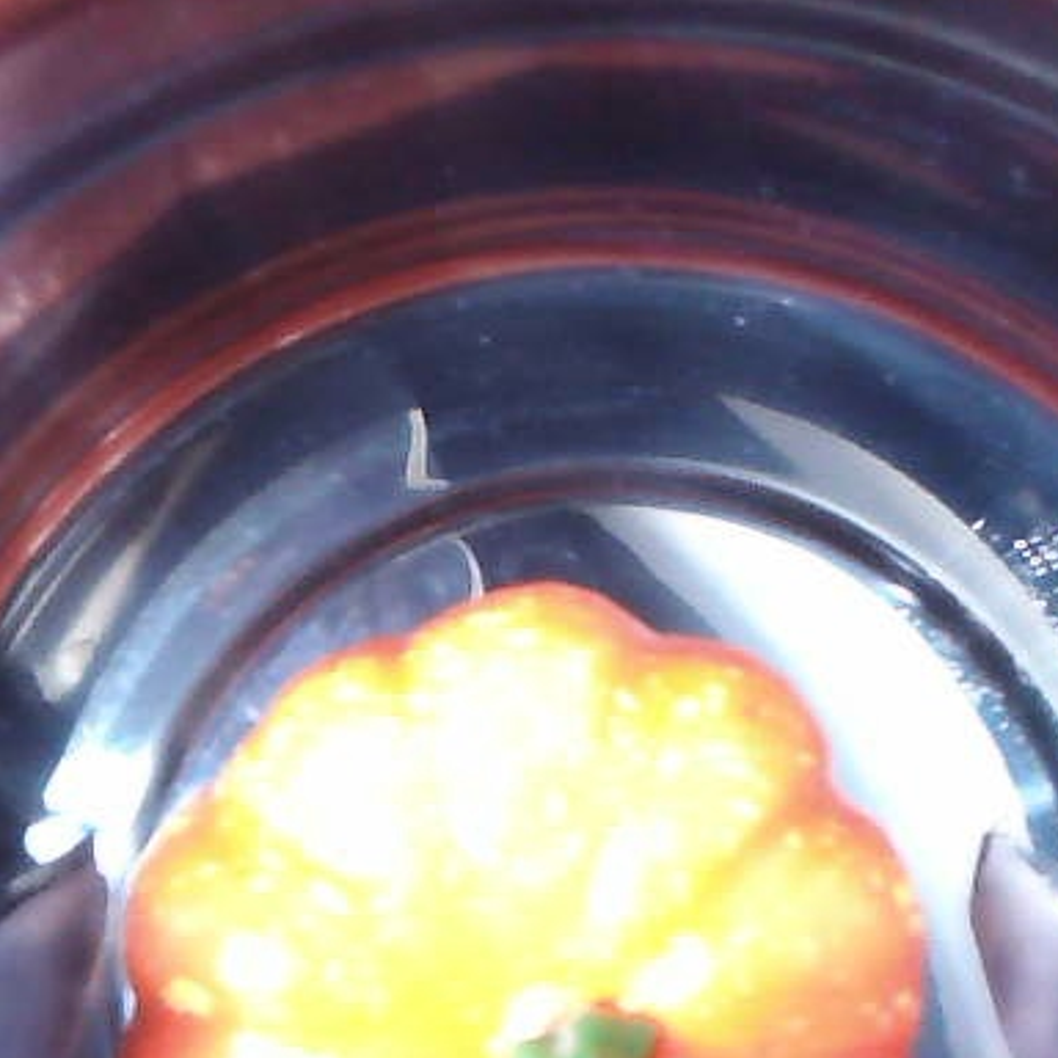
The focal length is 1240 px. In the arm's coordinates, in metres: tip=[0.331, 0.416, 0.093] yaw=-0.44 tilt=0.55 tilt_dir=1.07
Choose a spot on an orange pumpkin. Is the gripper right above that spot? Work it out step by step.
Orange pumpkin: pixel (467, 849)
Going straight down, the gripper lands at: (544, 864)
Error right in the picture ~ -0.007 m
Error up in the picture ~ 0.001 m
Picture right, in the arm's axes = (cos(yaw), sin(yaw)) = (cos(-0.44), sin(-0.44)) = (0.905, -0.426)
Picture up, in the arm's axes = (-sin(yaw), cos(yaw)) = (0.426, 0.905)
Move = error right * picture right + error up * picture up = -0.007 * (0.905, -0.426) + 0.001 * (0.426, 0.905) = (-0.006, 0.004) m
New position = tip + move = (0.331, 0.416) + (-0.006, 0.004) = (0.325, 0.420) m
Length of the move = sqrt((-0.006)**2 + 0.004**2) = 0.007 m
Lined up (within 0.02 m)? 0.007 < 0.02, so yes
